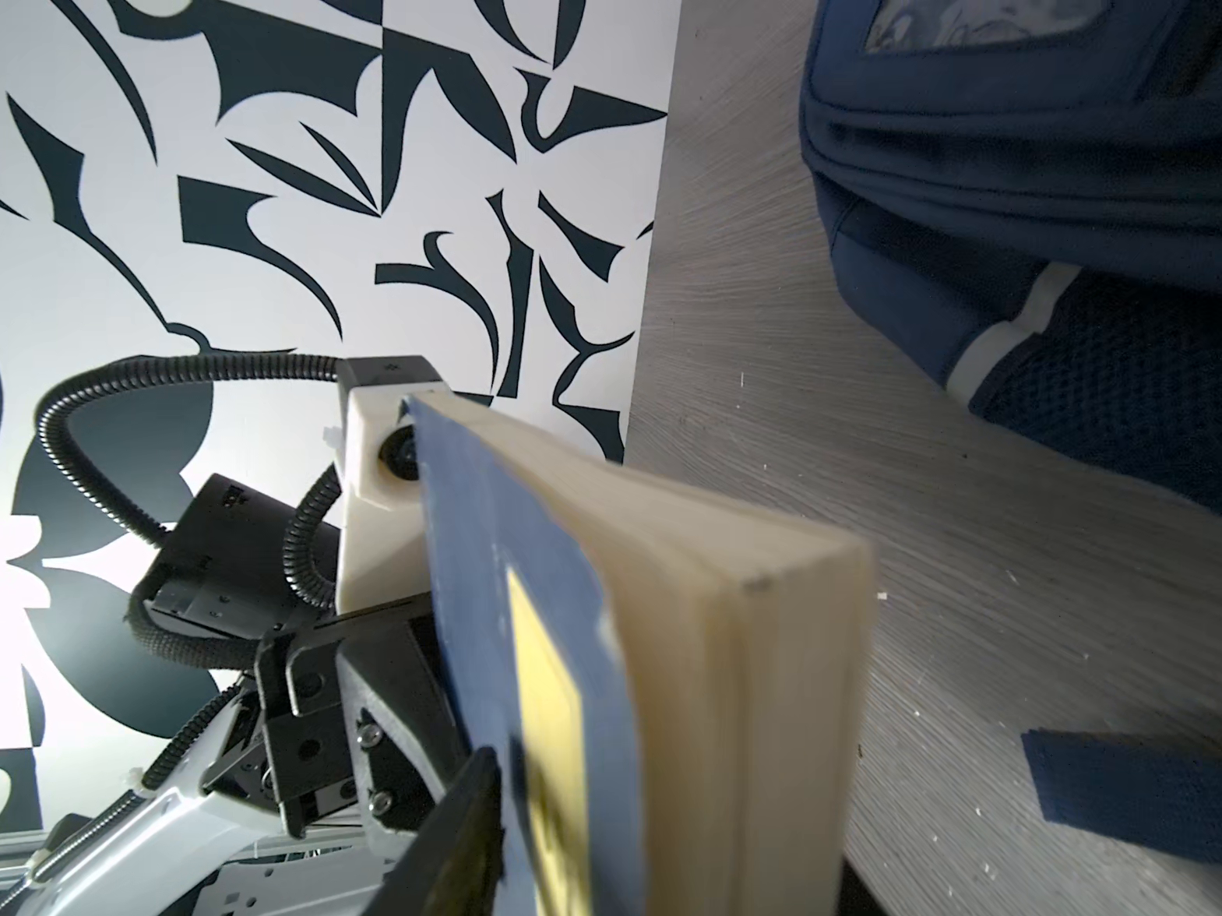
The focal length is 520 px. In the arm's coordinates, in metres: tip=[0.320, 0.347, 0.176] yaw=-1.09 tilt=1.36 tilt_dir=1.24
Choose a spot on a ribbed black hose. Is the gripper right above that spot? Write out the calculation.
Ribbed black hose: at (158, 773)
Where the gripper would land: (1203, 740)
Gap right in the image ≈ -0.279 m
Gap up in the image ≈ -0.040 m
Image right, in the arm's axes = (cos(yaw), sin(yaw)) = (cos(-1.09), sin(-1.09)) = (0.462, -0.887)
Image up, in the arm's axes = (-sin(yaw), cos(yaw)) = (0.887, 0.462)
Move = gap right × image right + gap up × image up = -0.279 × (0.462, -0.887) + (-0.040) × (0.887, 0.462) = (-0.164, 0.229) m
Goal = tip + move = (0.320, 0.347) + (-0.164, 0.229) = (0.156, 0.576) m
Distance to move = √((-0.164)² + 0.229²) = 0.282 m
Lined up (within 0.02 m)? 0.282 ≥ 0.02, so no
